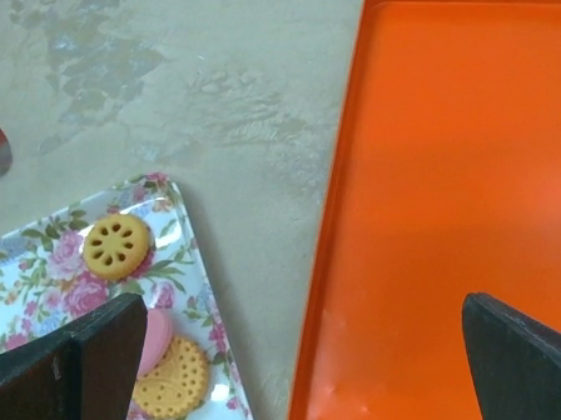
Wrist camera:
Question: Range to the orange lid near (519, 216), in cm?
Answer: About 30.8 cm

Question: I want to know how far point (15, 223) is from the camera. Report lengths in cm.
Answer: About 39.2 cm

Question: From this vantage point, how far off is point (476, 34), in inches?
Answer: About 14.1 in

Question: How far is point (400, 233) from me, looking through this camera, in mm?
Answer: About 322 mm

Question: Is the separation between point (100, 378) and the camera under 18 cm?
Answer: Yes

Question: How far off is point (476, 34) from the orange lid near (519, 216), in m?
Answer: About 0.130 m

